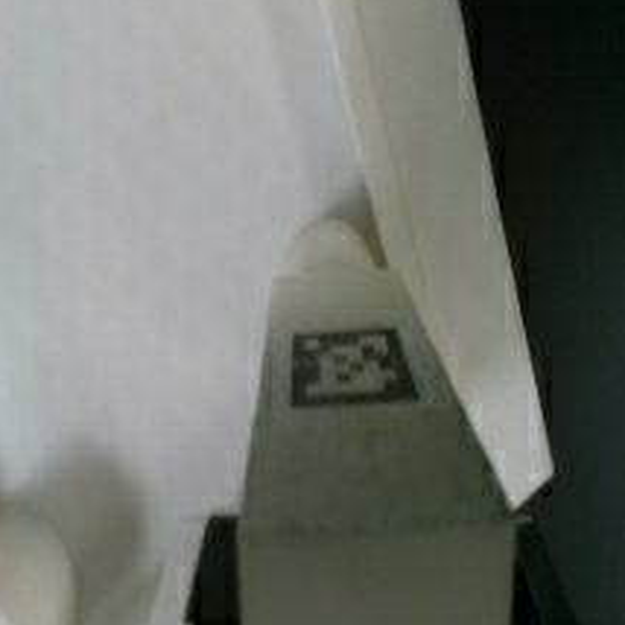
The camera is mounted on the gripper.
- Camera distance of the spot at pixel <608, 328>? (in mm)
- 149 mm
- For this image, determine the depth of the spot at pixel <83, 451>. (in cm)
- 14.9 cm
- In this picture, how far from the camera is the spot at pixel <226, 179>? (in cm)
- 13.5 cm
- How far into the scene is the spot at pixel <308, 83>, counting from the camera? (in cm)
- 13.1 cm
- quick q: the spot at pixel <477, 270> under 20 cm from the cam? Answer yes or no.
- yes
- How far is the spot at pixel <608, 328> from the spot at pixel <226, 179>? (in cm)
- 12.5 cm
